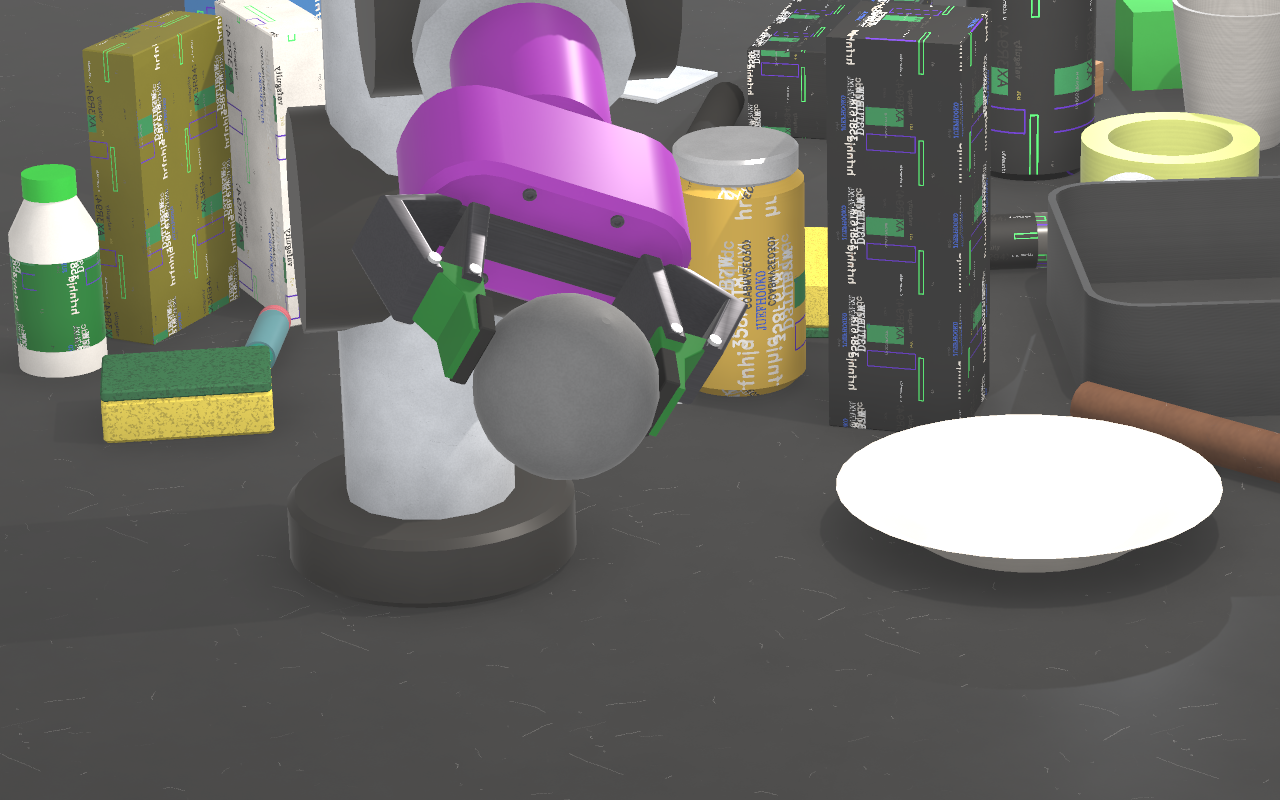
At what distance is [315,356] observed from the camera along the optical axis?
7.223 feet

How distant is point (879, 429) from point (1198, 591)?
0.261 metres

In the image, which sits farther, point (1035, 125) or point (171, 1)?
point (171, 1)

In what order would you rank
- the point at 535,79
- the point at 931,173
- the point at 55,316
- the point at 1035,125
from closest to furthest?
the point at 535,79
the point at 931,173
the point at 55,316
the point at 1035,125

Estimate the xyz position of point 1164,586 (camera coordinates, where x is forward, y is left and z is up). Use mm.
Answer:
(1871, -251, -89)

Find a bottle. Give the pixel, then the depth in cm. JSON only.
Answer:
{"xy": [56, 277], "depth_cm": 215.9}

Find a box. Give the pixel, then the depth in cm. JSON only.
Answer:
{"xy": [908, 214], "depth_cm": 202.4}

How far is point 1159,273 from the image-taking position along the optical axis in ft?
7.461

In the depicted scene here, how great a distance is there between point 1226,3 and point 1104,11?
0.982ft

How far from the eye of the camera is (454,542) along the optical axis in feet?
6.093

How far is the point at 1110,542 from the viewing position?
1.912m

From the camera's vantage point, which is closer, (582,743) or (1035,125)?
(582,743)

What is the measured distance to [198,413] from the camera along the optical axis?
208.1 cm

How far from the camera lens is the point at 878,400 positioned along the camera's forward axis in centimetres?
206.6

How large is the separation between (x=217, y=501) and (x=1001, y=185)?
668mm

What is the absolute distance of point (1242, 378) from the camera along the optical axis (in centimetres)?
207.0

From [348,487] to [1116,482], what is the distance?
15.34 inches

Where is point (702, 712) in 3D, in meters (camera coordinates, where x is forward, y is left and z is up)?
(1.752, -0.028, -0.140)

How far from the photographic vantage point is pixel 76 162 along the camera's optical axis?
2560 mm
